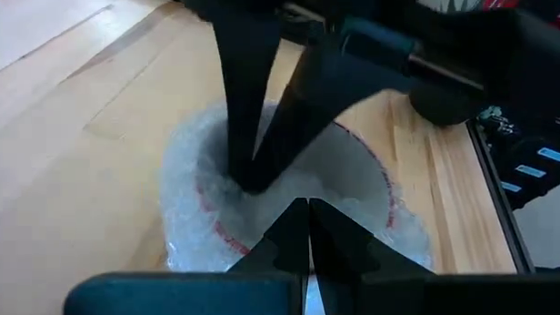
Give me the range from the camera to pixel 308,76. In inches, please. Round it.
From where the picture was taken, pixel 308,76 is about 5 in away.
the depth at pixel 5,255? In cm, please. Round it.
The range from the camera to pixel 5,255 is 17 cm.
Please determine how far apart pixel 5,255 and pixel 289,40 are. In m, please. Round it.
Going straight from pixel 5,255 to pixel 289,40 covers 0.36 m.
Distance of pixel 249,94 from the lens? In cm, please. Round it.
Pixel 249,94 sits 12 cm from the camera.
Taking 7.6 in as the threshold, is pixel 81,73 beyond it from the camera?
Yes.
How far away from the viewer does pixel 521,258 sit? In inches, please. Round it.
In camera coordinates, pixel 521,258 has a depth of 10 in.
